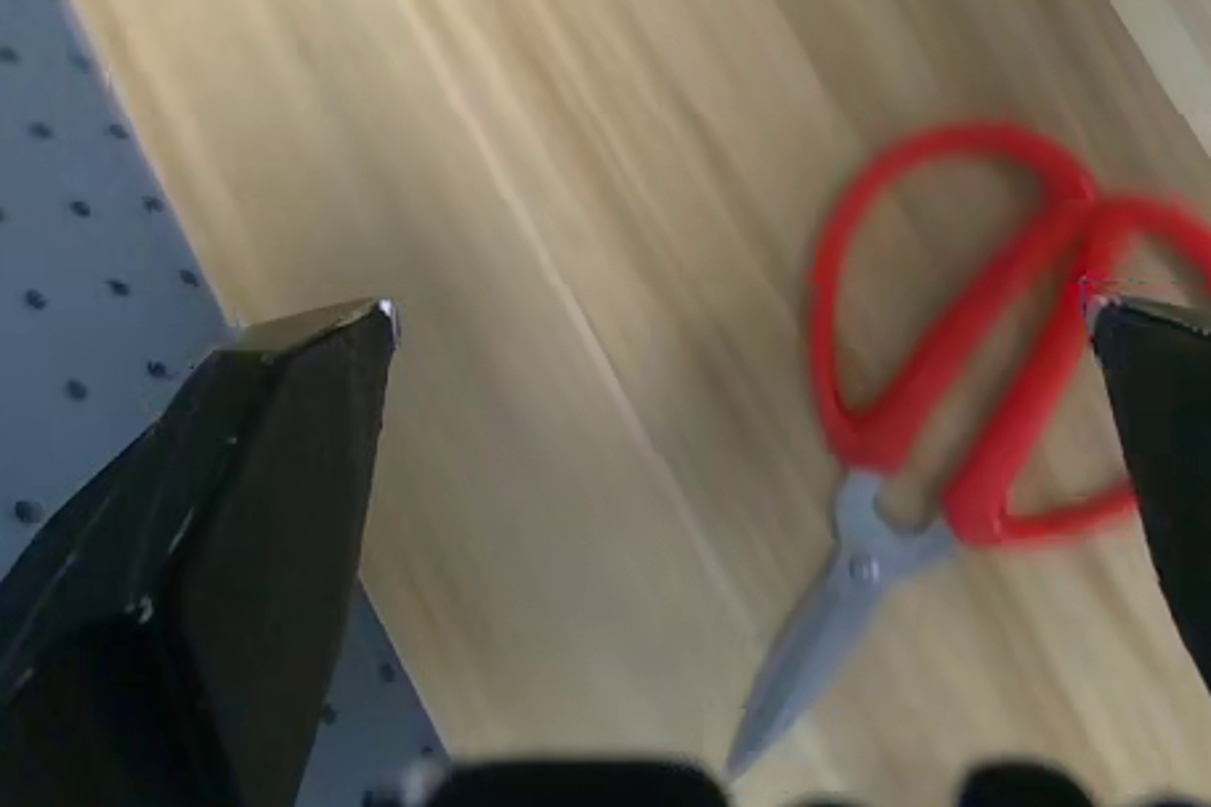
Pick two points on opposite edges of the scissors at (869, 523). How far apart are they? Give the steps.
True size: about 14.6 cm
Edge pixels: (743, 710), (1097, 190)
Size in pixels = sqrt((1097 - 743)^2 + (710 - 190)^2) = 629 px
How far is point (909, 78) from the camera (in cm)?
22.4
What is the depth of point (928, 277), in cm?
22.6
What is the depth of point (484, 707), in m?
0.279
